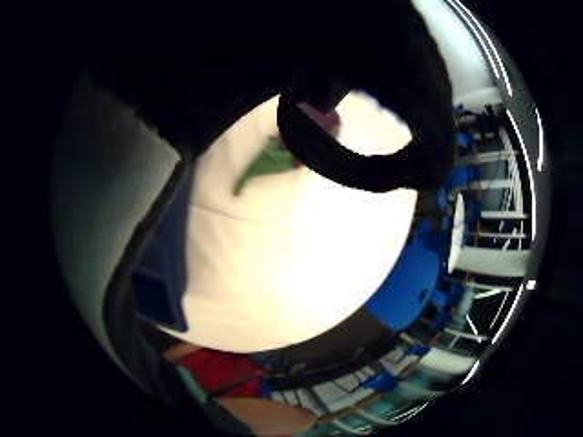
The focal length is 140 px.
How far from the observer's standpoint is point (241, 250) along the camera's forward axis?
217mm

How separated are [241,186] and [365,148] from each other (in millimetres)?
283

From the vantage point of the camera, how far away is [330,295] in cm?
28.8

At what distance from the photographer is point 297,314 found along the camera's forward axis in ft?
0.86

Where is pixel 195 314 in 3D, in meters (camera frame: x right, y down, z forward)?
(-0.206, 0.214, 0.194)

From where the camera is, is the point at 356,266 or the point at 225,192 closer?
the point at 225,192

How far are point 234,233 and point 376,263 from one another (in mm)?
362

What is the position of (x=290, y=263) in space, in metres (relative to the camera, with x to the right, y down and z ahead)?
(-0.010, 0.099, 0.247)

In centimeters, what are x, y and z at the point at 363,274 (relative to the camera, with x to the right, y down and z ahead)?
(17.7, 16.8, 31.9)

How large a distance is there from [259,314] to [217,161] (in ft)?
0.98

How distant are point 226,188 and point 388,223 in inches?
15.64

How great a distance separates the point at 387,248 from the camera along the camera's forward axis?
1.131 ft

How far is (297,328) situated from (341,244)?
0.23 m

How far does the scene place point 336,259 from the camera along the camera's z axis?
0.923 feet

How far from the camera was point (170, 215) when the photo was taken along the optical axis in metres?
0.10

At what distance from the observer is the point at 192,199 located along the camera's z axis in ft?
0.59

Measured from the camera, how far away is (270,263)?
0.23 m

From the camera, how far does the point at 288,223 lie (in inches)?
9.46

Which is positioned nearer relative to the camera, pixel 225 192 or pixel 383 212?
pixel 225 192

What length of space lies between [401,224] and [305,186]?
34.9 centimetres

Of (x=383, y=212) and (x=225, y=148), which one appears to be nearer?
(x=225, y=148)
